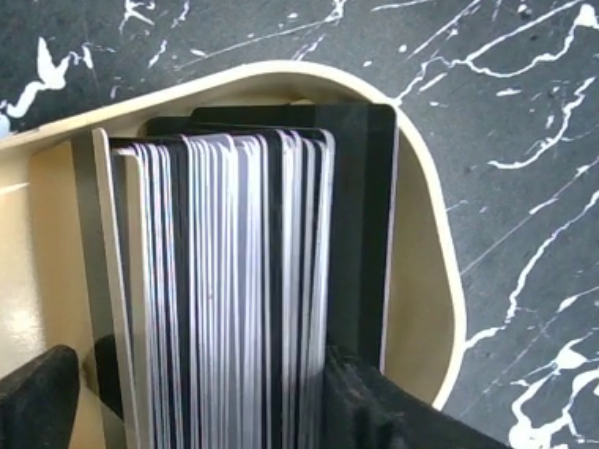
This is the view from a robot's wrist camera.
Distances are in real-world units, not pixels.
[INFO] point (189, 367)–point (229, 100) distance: 3.0 inches
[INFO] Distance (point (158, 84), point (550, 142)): 4.7 inches
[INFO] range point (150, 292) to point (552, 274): 5.5 inches
